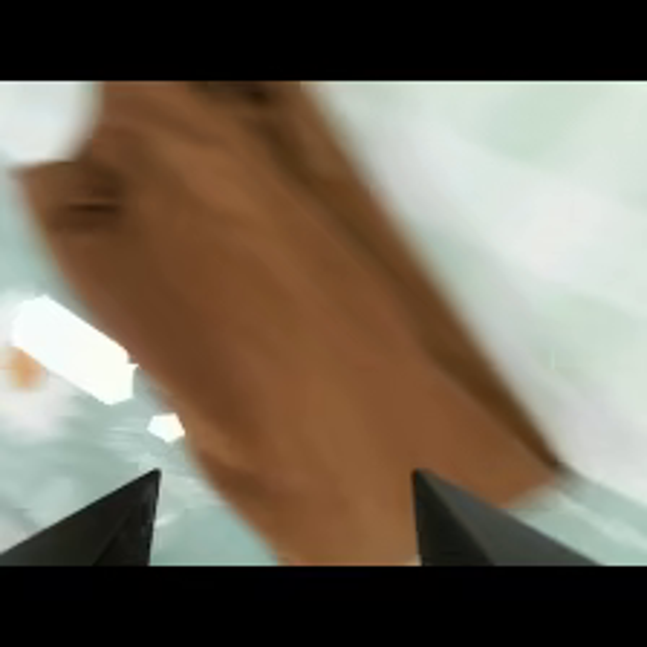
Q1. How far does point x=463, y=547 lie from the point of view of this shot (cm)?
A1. 15.7

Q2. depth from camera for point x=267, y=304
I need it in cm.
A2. 38.1

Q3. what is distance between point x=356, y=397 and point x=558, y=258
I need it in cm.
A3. 12.7

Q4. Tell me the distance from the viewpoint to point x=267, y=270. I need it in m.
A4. 0.372

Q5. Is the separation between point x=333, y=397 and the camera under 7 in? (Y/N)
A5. N

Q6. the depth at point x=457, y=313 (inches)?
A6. 12.9

